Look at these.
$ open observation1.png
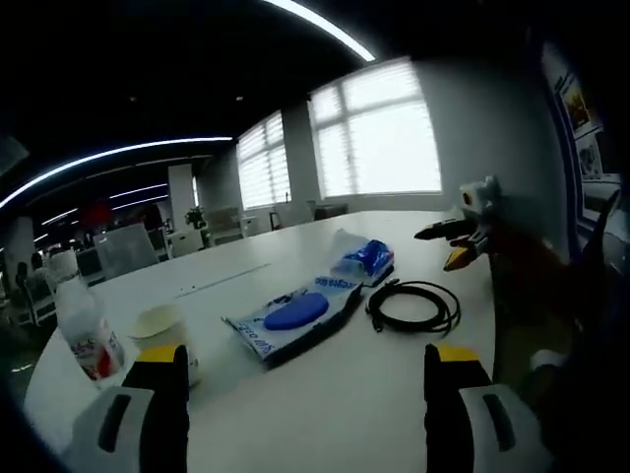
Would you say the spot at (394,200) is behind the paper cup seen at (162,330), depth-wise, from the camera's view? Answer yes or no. Yes.
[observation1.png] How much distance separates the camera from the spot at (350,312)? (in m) 0.306
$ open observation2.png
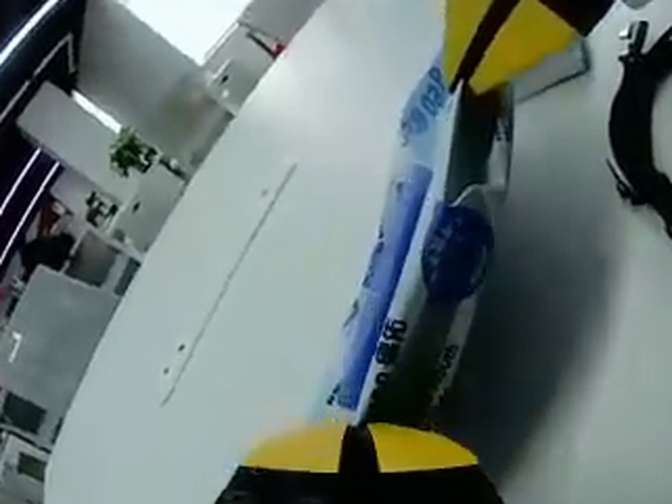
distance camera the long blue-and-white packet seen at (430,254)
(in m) 0.128
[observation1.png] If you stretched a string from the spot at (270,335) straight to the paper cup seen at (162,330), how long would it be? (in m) 0.137
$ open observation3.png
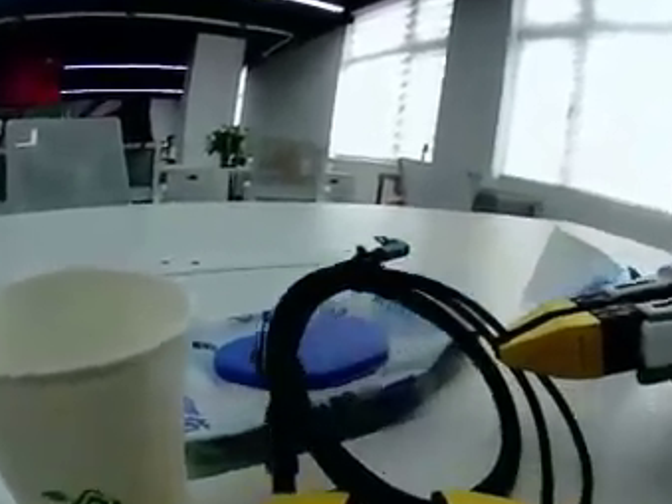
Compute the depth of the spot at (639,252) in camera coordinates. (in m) 0.982
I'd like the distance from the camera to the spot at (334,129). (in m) 4.842
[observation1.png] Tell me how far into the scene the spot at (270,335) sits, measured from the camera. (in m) 0.250
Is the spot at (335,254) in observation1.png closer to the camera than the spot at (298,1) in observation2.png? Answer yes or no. Yes.
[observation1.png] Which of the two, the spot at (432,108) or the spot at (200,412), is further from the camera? spot at (432,108)
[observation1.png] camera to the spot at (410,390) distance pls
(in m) 0.146
